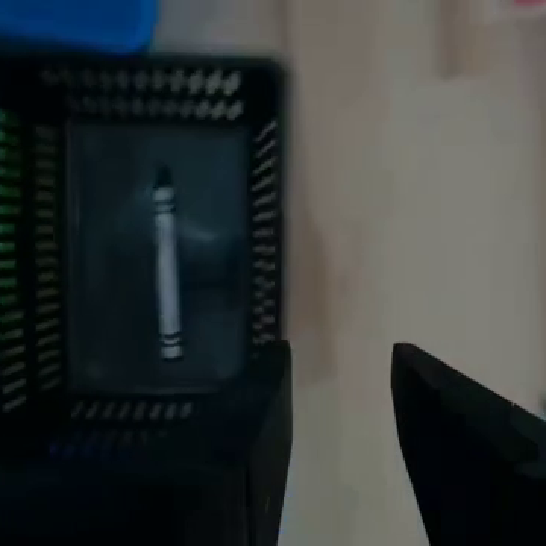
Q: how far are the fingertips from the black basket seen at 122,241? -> roughly 15.0 cm
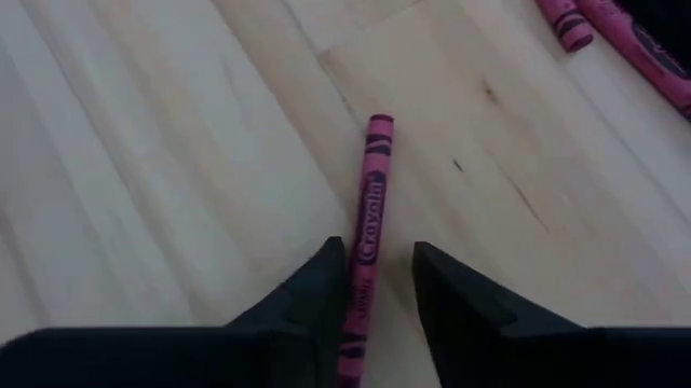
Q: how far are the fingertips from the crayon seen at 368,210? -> roughly 1.5 cm
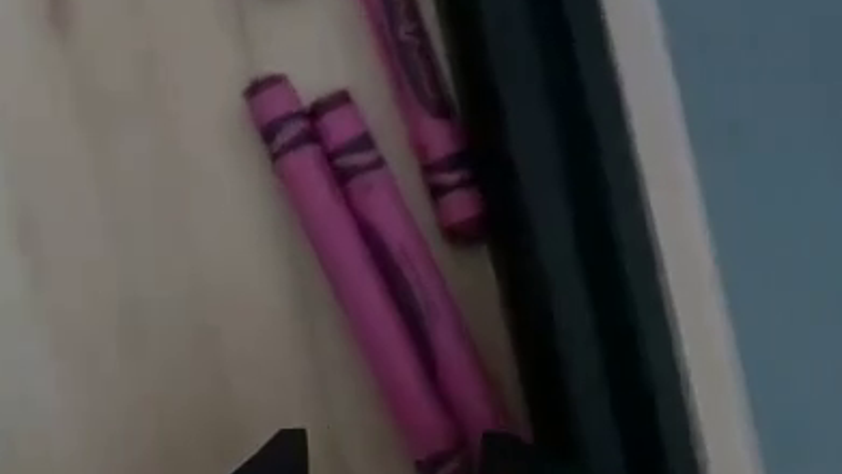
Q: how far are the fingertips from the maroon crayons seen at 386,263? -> roughly 3.2 cm
